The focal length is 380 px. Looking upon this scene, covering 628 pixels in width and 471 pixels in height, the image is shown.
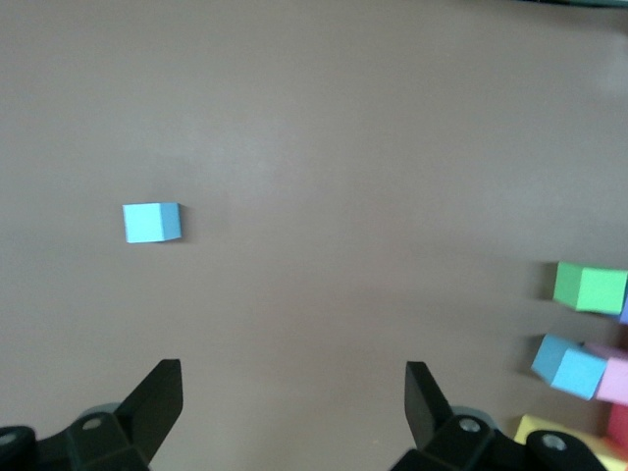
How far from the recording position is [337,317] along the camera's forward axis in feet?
2.076

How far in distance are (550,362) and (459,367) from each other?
132 mm

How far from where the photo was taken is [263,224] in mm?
628

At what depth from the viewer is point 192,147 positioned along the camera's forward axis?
62.5cm

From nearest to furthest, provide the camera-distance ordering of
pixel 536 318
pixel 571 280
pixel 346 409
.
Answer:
pixel 571 280, pixel 536 318, pixel 346 409

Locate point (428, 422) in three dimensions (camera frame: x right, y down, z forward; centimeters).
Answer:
(3.5, 5.7, 11.9)

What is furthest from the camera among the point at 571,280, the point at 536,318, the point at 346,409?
the point at 346,409

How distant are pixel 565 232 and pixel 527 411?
299 millimetres

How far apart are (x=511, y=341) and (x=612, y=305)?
14.9 centimetres

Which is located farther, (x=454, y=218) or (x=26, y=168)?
(x=26, y=168)

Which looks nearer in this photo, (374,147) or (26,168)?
(374,147)

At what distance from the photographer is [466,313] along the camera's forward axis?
61.1 cm

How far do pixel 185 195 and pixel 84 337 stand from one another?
0.323 m

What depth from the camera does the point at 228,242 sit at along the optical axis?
63.7 centimetres

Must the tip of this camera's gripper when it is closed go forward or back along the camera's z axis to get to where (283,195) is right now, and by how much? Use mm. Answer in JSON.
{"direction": "forward", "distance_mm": 455}

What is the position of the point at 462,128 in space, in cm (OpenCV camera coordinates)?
(22.3, -17.1, 58.1)

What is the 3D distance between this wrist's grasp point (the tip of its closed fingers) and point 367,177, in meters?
0.476

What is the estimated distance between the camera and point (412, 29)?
1.883 ft

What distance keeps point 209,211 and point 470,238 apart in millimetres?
425

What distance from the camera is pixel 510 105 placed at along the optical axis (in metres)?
0.571

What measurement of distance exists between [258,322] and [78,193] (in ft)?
1.259

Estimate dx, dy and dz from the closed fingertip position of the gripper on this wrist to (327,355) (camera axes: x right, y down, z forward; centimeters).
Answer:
(2.7, 13.4, 47.7)

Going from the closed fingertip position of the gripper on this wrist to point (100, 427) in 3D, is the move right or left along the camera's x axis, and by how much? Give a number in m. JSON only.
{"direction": "left", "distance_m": 0.048}

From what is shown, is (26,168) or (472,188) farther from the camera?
(26,168)

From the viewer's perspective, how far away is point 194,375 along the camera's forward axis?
66.9 cm

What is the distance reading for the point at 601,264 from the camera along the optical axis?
0.583 metres

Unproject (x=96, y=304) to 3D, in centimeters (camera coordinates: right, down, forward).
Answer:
(-39.2, 11.6, 67.2)
